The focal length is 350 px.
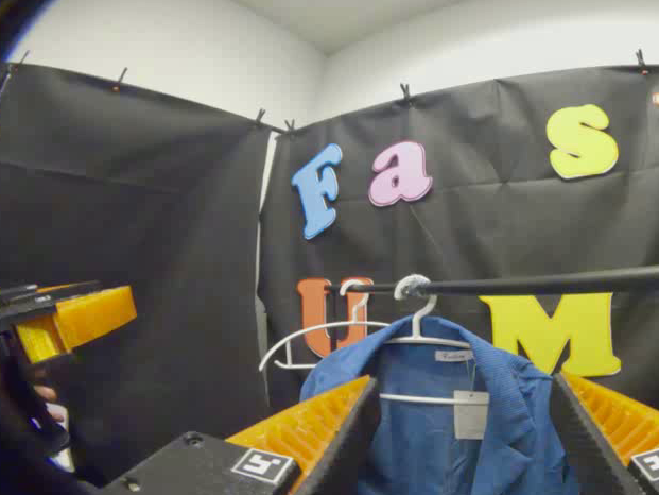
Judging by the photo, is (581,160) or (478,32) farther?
(478,32)

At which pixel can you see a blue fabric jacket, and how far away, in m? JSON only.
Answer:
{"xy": [460, 448], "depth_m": 0.397}

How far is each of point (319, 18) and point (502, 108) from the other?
1.774m

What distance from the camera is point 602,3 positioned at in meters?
0.837

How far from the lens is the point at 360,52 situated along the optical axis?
1820 millimetres

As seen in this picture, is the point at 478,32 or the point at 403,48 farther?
the point at 403,48

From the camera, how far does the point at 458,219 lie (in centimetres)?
85.9

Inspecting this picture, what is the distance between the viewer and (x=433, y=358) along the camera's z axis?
420mm

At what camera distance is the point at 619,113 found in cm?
61.5

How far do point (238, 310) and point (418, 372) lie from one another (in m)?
0.792

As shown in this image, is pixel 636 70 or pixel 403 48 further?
pixel 403 48

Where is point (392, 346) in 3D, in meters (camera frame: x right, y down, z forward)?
(0.079, 0.155, 0.446)

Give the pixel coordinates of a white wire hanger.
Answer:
(415, 338)

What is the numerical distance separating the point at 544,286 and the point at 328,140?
3.541 feet

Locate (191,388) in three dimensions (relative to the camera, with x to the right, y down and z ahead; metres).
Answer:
(-0.472, 0.463, 0.913)

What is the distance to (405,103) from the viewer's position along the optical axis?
1.027 m

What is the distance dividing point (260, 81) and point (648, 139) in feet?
6.705

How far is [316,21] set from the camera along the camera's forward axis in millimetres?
1888

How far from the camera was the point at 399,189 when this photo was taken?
0.980m
